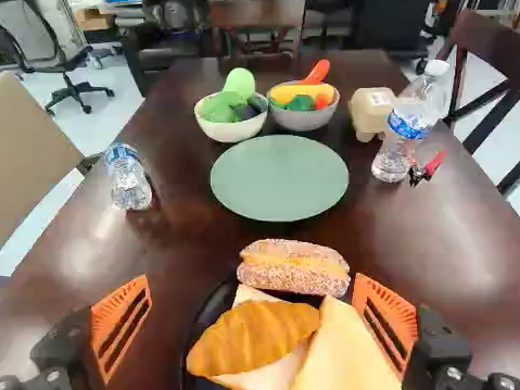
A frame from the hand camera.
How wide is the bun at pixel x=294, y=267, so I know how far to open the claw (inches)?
2.3 inches
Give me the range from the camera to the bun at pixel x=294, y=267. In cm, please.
29.2 centimeters
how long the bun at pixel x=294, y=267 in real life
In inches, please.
5.1 inches
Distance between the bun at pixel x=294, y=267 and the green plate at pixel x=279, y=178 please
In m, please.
0.238 meters
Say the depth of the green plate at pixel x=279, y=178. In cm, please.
48.6 centimeters
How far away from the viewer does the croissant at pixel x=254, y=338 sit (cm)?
24.4 centimeters
